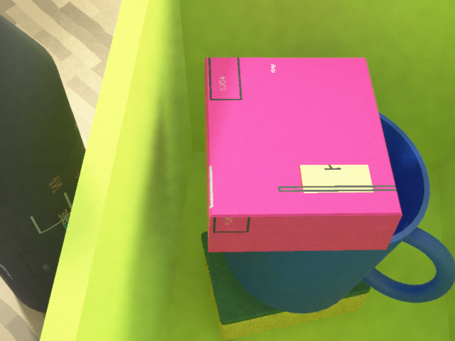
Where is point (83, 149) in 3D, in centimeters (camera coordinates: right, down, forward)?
(-7.4, -1.1, 34.6)

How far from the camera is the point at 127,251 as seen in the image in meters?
0.28

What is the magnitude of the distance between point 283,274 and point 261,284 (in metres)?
0.02

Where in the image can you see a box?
(296, 156)

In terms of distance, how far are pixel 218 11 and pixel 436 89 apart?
143 millimetres

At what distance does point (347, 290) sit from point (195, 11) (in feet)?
0.58

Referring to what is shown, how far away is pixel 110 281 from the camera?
247mm

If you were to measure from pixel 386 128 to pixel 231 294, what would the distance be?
0.439 ft

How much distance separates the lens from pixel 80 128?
0.51m

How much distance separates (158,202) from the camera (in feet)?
1.15

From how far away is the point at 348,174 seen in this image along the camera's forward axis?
0.28 m

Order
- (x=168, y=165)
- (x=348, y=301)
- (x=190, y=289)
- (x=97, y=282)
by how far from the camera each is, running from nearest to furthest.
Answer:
(x=97, y=282) < (x=168, y=165) < (x=348, y=301) < (x=190, y=289)

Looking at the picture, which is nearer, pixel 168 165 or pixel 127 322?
pixel 127 322

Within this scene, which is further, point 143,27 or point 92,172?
point 143,27

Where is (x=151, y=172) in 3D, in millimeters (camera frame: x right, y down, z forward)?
(-36, 1, 317)

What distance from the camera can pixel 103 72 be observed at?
1.765ft

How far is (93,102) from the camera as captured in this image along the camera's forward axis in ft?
1.71

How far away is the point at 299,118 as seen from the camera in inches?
11.72
